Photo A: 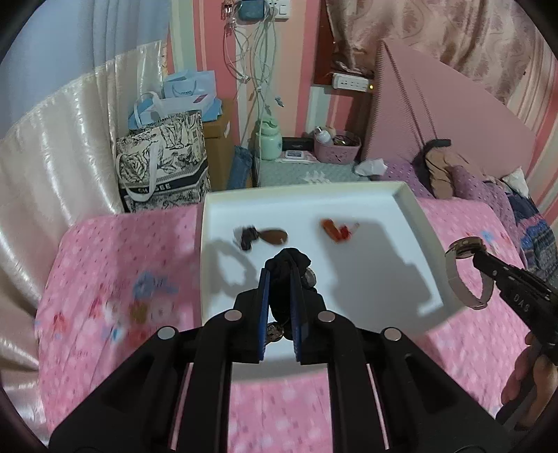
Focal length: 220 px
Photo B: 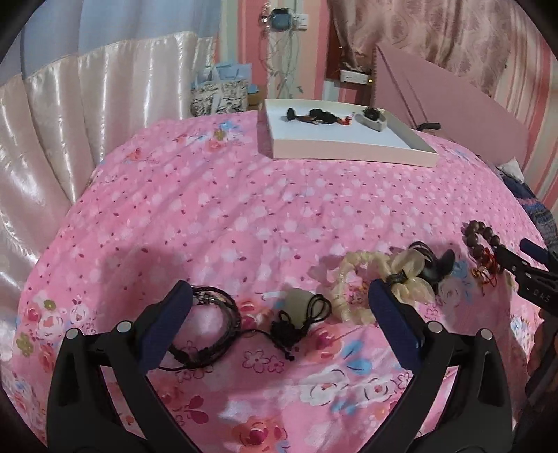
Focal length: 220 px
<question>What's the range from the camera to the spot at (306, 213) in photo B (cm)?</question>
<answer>23.9</answer>
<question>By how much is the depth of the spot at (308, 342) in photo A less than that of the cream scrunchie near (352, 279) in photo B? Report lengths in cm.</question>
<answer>11.8</answer>
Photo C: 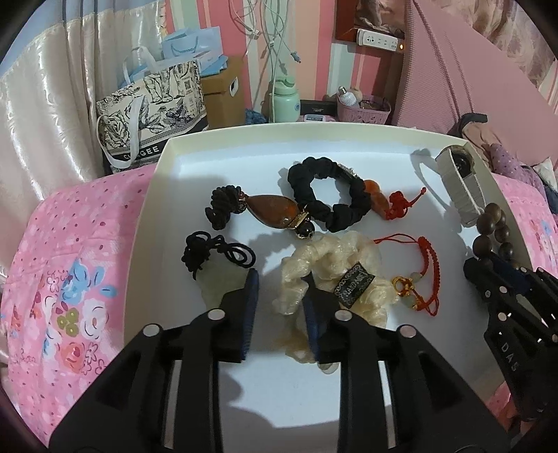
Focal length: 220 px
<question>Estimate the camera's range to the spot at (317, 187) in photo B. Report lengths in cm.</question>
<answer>27.5</answer>
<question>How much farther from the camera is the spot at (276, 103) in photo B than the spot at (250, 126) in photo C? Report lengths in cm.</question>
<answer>29.5</answer>
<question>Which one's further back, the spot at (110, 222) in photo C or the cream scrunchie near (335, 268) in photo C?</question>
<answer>spot at (110, 222) in photo C</answer>
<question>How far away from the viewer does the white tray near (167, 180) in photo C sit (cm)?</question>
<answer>15.5</answer>
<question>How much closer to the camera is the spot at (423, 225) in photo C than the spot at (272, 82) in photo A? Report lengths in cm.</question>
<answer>55.3</answer>
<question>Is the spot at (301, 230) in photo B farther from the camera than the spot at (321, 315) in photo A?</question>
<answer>yep</answer>
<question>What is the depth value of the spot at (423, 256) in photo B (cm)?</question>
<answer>16.1</answer>
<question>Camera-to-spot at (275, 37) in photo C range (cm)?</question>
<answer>51.3</answer>
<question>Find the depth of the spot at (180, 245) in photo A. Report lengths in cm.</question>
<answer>26.4</answer>
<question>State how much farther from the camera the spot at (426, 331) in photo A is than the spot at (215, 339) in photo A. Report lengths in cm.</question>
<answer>14.7</answer>
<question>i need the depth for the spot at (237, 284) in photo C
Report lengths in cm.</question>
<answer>12.1</answer>
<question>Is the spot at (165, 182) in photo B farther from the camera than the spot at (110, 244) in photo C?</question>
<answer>yep</answer>
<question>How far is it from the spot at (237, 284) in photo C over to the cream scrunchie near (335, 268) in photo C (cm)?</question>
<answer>5.6</answer>
